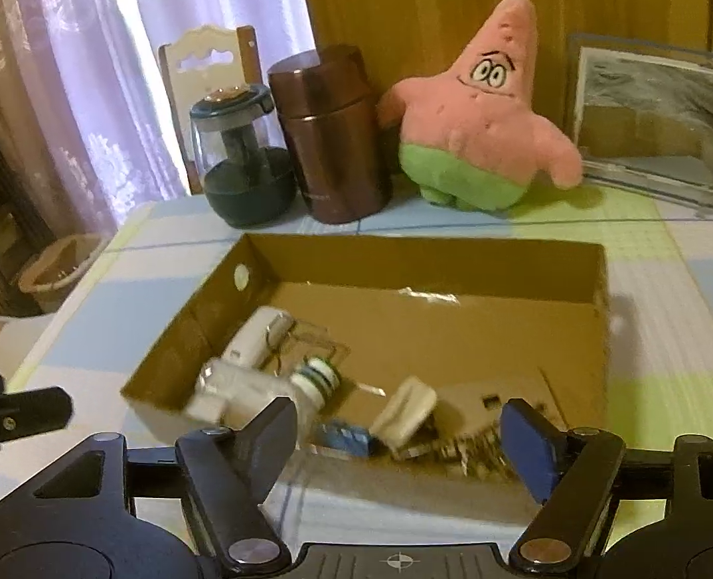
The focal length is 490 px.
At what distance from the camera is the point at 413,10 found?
0.506 metres

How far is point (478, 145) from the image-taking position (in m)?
0.467

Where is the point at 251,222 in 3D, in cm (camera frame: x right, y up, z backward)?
(-13.2, 8.3, -60.8)

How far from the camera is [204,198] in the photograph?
715 millimetres

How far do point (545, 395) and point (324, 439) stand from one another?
6.25 inches

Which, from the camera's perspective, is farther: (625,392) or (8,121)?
(8,121)

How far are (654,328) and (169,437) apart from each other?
40.3 cm

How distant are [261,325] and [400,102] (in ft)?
0.967

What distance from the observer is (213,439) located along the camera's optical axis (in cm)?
9.4

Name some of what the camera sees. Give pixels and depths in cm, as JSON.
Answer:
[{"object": "box", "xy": [427, 255], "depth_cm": 42.3}]

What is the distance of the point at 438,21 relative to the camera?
51.0 centimetres

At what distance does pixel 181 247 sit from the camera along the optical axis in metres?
0.614

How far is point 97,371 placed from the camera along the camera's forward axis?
0.462 m

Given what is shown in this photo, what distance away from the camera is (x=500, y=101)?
1.520ft

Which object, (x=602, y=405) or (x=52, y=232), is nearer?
(x=602, y=405)

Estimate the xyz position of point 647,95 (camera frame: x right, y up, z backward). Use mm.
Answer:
(317, 216, -449)

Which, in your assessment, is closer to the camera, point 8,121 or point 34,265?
point 8,121

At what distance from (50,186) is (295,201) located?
5.633 ft
